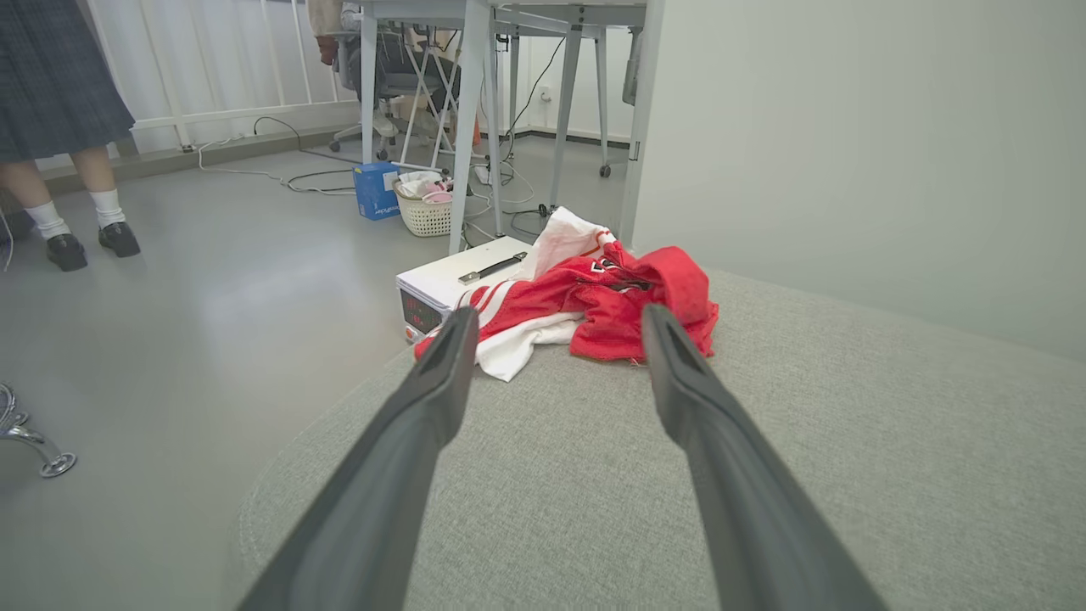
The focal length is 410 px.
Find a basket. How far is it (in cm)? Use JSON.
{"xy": [428, 217], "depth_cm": 143.1}
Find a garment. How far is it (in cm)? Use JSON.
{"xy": [579, 306], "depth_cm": 36.3}
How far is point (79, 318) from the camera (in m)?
1.052
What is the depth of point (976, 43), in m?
0.454
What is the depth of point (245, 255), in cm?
136.5
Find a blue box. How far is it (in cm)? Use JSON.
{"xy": [375, 175], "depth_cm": 154.4}
